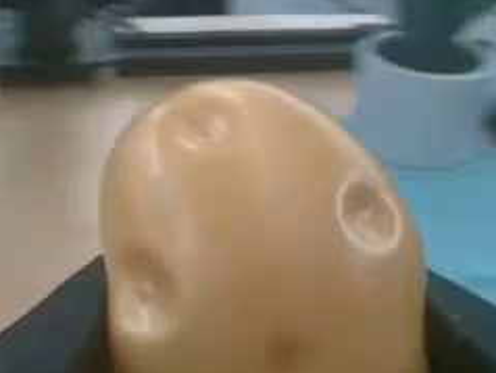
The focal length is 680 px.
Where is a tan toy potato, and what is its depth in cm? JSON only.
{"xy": [261, 240], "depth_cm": 7.8}
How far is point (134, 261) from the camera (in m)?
0.08
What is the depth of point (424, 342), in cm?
8.6
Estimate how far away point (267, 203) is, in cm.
7.9
